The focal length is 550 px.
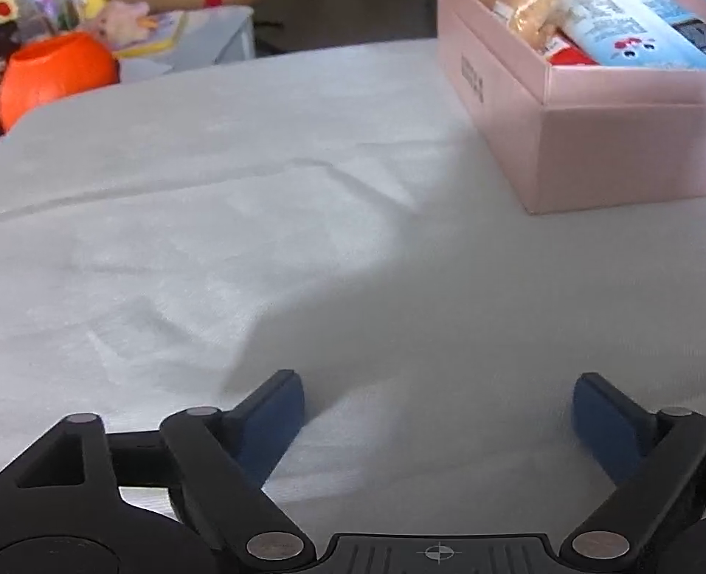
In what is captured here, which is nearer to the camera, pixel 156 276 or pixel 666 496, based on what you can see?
pixel 666 496

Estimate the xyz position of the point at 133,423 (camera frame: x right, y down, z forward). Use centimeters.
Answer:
(-7.1, 4.4, 16.5)

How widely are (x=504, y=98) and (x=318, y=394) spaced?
160mm

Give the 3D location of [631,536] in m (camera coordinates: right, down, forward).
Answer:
(0.034, 0.033, 0.060)

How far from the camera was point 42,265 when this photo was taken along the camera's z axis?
23.2 cm

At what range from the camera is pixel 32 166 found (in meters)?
0.31

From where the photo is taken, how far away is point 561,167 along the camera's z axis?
0.21 meters

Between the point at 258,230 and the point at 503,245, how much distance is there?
0.339ft

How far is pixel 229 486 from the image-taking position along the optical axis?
0.08m

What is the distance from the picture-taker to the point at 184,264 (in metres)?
0.22

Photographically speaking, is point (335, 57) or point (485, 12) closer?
point (485, 12)

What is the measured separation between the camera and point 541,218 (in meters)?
0.23

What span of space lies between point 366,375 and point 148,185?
0.17m

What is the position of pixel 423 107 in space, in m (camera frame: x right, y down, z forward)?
(0.040, -0.107, 0.317)

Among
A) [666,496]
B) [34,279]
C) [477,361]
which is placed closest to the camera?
[666,496]

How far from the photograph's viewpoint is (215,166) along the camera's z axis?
28.2cm

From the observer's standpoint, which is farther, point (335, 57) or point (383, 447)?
point (335, 57)

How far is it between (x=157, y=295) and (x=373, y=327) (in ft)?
0.29

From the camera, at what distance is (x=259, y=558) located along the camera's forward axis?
0.06 metres

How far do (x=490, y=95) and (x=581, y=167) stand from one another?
0.07 meters

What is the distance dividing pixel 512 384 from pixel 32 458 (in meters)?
0.14

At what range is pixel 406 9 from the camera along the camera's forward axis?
2350 millimetres

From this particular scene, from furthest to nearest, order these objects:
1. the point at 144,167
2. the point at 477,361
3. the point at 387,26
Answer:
the point at 387,26 > the point at 144,167 > the point at 477,361
